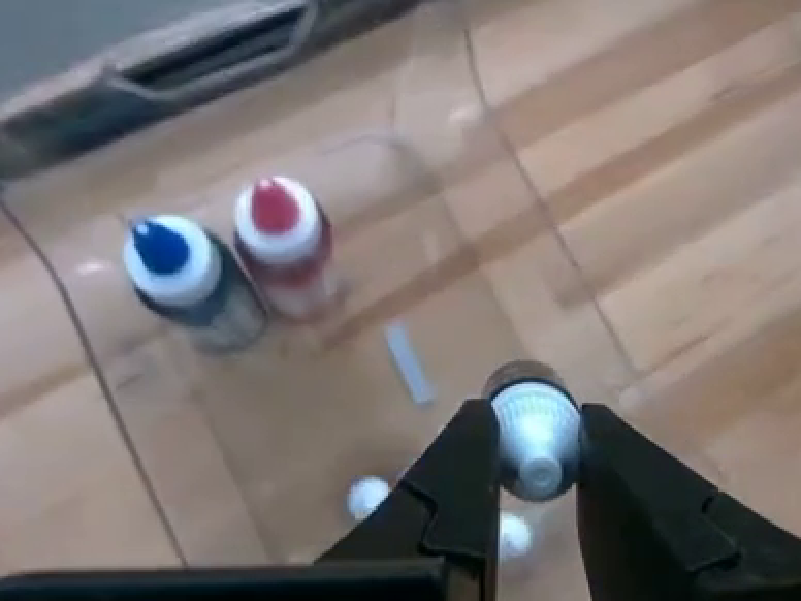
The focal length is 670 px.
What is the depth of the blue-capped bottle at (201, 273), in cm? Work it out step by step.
Actual size ≈ 3.1 cm
Edge pixels: (161, 314), (227, 248)
Size in pixels = sqrt((227 - 161)^2 + (314 - 248)^2) = 93 px
Depth = focal length * actual size / size in pixels = 670 * 3.1 / 93 = 22.3 cm
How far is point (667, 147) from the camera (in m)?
0.376
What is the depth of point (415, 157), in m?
0.350
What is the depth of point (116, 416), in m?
0.296
